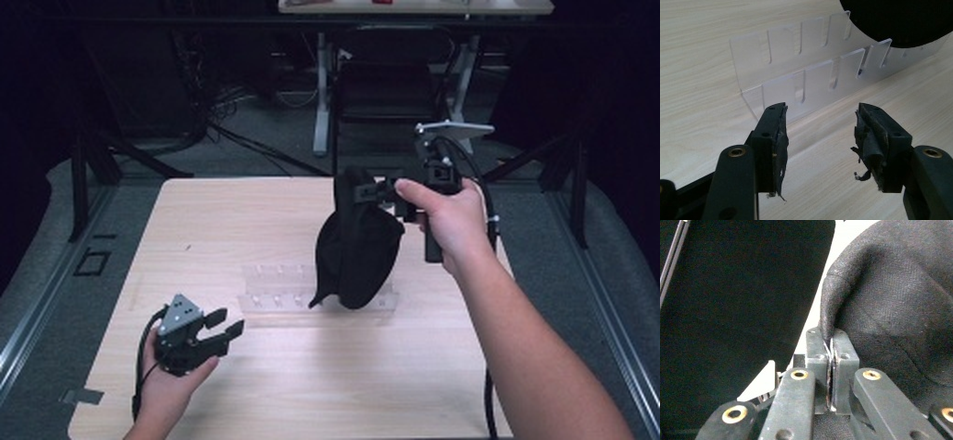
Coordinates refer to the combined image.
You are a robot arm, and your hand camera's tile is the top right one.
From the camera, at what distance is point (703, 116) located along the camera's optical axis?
0.209 metres

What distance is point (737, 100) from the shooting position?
0.227 meters

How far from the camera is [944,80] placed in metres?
0.287

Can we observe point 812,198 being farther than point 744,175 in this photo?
Yes

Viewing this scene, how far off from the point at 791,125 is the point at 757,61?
0.076m

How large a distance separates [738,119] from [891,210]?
0.550ft

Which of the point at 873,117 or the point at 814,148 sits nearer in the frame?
the point at 873,117

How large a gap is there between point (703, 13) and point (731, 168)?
35.7 centimetres

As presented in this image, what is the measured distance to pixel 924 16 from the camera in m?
0.185

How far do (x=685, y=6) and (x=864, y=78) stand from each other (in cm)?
32.5

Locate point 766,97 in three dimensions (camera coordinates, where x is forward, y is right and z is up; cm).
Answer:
(15.7, -3.1, 1.0)

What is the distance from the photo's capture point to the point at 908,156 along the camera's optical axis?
0.074m

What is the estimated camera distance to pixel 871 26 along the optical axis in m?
0.224

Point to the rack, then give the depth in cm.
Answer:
(808,77), 17.0 cm

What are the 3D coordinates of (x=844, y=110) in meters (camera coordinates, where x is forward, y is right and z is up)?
(0.234, 0.044, 0.000)

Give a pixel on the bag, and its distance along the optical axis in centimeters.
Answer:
(905, 21), 19.8 centimeters

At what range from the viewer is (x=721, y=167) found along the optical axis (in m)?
0.064

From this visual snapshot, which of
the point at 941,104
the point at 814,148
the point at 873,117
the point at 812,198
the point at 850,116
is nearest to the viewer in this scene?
the point at 873,117

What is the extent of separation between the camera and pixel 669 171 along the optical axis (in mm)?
172
